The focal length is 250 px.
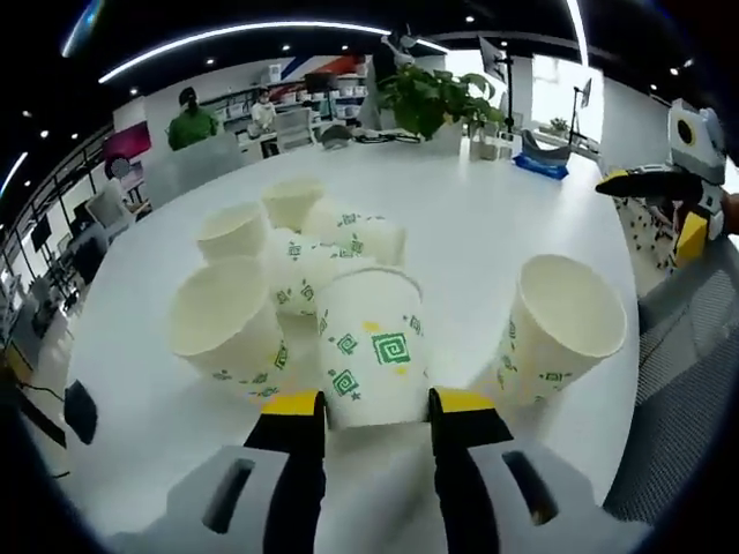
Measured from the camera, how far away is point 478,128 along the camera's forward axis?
1.975 feet

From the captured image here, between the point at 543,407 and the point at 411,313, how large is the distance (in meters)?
0.123

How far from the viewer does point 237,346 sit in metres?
0.096

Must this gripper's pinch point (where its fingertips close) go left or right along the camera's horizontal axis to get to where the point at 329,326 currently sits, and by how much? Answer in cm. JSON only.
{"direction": "left", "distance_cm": 2.1}

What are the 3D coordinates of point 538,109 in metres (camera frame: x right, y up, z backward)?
(3.500, 3.582, -3.376)

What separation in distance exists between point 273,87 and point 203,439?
5.911m

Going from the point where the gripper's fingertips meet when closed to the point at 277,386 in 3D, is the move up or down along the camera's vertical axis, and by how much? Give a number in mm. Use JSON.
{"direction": "down", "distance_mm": 19}

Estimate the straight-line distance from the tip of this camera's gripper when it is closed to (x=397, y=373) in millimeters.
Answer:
28

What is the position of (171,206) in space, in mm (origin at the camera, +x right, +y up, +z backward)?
(-733, 254, -621)

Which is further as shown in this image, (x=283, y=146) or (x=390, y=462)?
(x=283, y=146)

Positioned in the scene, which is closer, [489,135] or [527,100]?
[489,135]

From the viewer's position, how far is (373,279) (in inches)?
4.99

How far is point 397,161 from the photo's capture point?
0.613 metres

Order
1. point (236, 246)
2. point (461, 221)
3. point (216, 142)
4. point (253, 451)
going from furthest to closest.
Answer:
point (216, 142) → point (461, 221) → point (236, 246) → point (253, 451)

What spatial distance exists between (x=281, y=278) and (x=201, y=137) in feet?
7.698

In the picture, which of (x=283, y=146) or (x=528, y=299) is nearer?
(x=528, y=299)

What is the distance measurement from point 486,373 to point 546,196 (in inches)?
17.83

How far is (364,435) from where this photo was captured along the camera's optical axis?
0.127 m

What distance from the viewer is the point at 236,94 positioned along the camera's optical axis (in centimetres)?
331.4

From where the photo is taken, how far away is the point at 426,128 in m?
0.628

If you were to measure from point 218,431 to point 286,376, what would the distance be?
0.247 feet

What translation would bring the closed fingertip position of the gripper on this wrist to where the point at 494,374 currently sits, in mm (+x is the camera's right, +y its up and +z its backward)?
(89, -20, -26)

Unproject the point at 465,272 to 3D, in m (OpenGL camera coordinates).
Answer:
(0.093, 0.004, -0.237)

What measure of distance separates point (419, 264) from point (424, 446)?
0.580 feet

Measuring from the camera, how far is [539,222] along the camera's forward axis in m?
0.319

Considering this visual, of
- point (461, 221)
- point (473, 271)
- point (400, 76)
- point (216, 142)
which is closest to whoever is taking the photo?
point (473, 271)

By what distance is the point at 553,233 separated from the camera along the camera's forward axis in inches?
11.50
